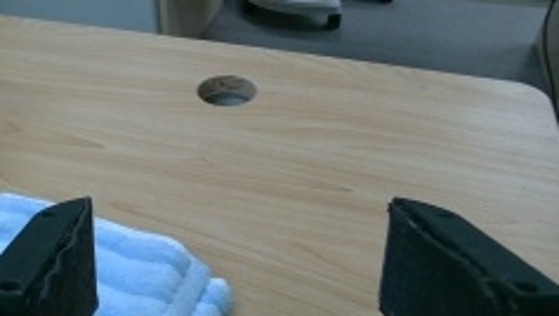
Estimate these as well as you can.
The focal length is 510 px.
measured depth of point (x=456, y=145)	38.8 cm
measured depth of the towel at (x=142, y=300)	23.2 cm
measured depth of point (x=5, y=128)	36.8 cm
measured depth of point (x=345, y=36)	187.0 cm
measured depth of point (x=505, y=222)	32.7 cm
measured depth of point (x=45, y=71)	44.1 cm
